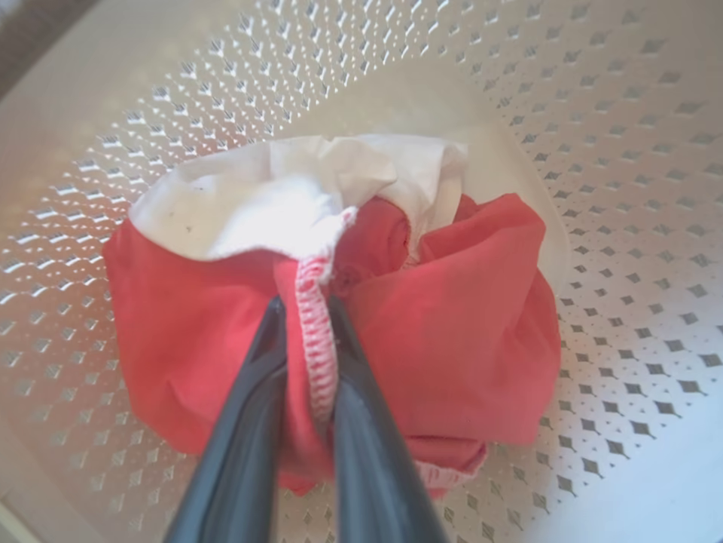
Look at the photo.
**Given pixel (526, 45) and pixel (598, 30), return the one closer to the camera.**
Pretty sure it's pixel (598, 30).

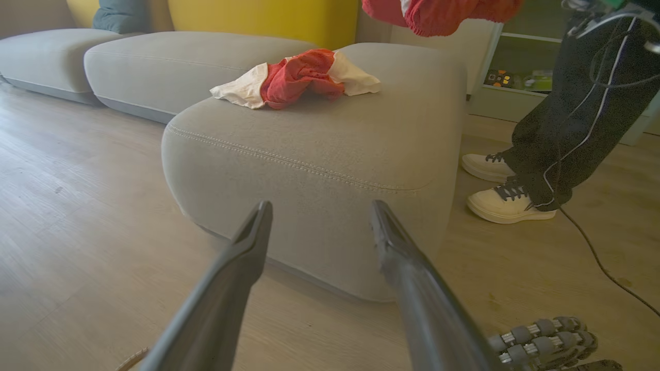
**Given pixel (152, 39) and pixel (109, 329), return the one closer to the camera.**
Pretty sure it's pixel (109, 329).

